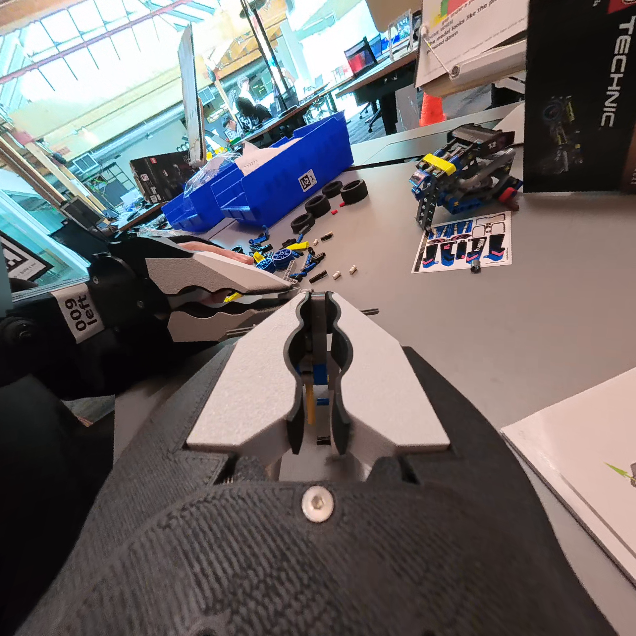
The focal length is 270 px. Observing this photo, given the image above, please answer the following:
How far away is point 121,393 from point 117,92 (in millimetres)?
6641

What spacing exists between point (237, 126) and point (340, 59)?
77.80 inches

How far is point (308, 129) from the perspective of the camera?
0.668 metres

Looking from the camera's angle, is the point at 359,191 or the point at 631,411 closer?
the point at 631,411

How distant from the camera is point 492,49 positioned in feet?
0.910

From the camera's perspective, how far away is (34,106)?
166.42 inches

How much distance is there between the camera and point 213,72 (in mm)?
4714

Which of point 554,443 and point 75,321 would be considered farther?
point 75,321

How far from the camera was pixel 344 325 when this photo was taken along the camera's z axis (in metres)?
0.105

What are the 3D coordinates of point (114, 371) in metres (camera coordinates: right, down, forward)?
(-0.247, 0.065, 0.325)

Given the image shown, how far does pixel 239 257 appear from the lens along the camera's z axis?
0.212 meters

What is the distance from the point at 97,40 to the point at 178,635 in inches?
278.74

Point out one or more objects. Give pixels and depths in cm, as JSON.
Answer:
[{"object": "open instruction booklet", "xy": [578, 464], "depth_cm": 11.6}, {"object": "partly built car", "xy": [461, 179], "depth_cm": 26.4}, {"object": "grey table", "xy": [447, 344], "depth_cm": 18.8}, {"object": "sticker sheet", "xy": [464, 244], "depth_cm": 25.4}]

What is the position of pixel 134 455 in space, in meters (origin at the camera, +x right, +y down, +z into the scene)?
(-0.042, 0.031, 0.061)

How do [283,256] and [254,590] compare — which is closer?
[254,590]

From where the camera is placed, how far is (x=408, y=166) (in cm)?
46.2

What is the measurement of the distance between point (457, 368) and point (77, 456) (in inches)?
12.76

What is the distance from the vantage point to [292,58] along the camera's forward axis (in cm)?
443.5
